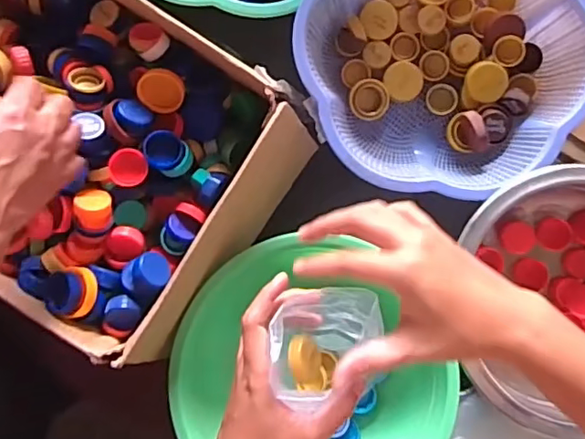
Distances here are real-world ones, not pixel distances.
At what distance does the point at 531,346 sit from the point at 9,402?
0.46m

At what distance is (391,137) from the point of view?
56.0cm

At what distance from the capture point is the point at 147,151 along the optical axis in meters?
0.48

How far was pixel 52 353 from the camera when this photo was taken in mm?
573

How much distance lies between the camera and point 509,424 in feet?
1.73

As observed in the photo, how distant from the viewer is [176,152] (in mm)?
493

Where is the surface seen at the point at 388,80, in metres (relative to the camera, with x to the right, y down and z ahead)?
(0.096, -0.140, 0.547)

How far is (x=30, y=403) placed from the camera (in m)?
0.56

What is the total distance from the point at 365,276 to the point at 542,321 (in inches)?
4.19

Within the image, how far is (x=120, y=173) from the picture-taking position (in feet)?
1.58

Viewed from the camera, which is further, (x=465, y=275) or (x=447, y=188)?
(x=447, y=188)

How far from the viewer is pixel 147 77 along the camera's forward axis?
0.49 meters

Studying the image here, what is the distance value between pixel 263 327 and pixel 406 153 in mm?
263

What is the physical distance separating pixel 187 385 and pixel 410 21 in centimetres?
39.4

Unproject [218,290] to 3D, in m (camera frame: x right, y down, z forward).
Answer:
(-0.062, 0.058, 0.499)

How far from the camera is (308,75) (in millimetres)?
489

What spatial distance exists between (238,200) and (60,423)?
0.30 metres

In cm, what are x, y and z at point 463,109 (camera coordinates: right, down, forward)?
(17.0, -11.1, 54.4)

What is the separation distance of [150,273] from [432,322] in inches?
9.62
